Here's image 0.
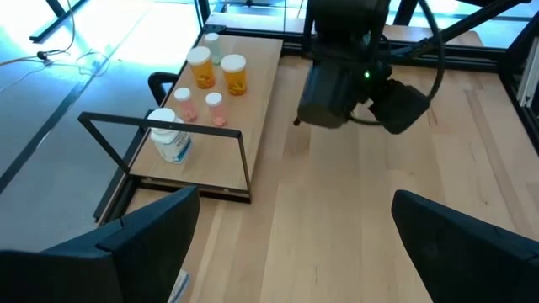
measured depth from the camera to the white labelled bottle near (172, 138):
400 mm
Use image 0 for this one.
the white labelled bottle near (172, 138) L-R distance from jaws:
left by 158 mm
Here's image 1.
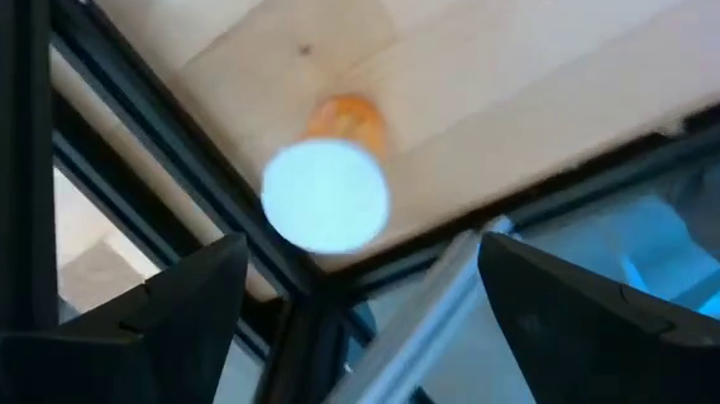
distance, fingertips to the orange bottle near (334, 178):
35 mm
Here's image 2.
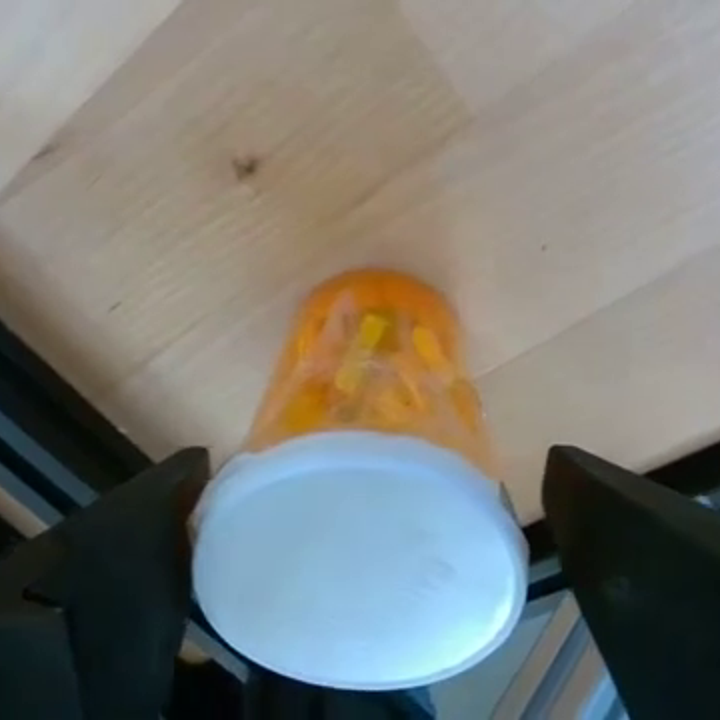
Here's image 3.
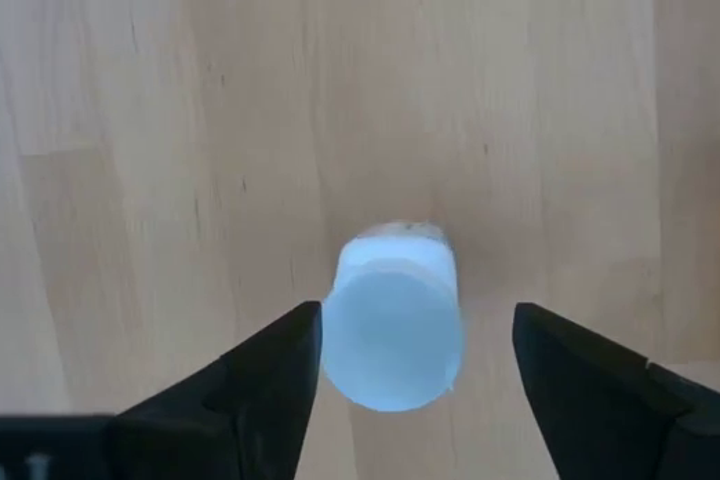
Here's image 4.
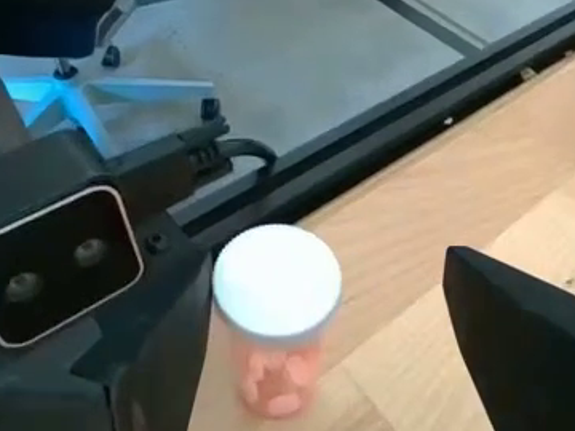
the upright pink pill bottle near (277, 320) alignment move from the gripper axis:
left by 13 mm, down by 6 mm
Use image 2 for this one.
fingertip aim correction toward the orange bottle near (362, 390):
left by 2 mm, up by 21 mm
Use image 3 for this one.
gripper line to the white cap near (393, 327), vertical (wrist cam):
down by 4 mm
